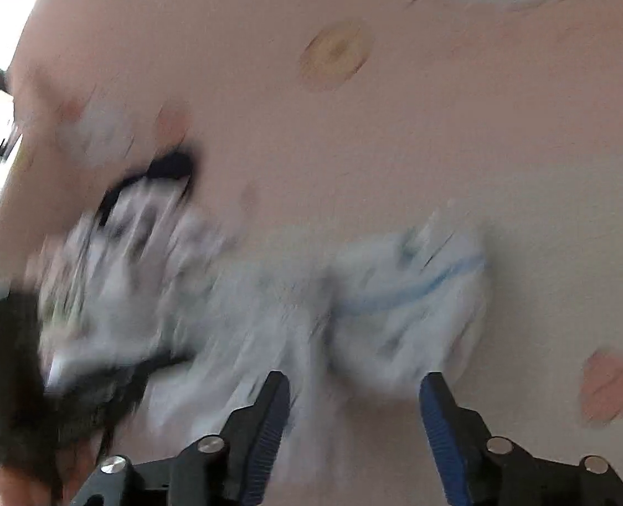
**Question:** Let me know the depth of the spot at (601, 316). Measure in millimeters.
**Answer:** 113

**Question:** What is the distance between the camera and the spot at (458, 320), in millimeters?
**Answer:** 146

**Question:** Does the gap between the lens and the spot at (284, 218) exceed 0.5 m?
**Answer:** No.

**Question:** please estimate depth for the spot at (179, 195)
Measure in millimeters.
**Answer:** 371

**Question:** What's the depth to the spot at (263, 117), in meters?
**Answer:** 0.343

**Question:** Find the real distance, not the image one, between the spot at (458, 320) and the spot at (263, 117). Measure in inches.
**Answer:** 11.4

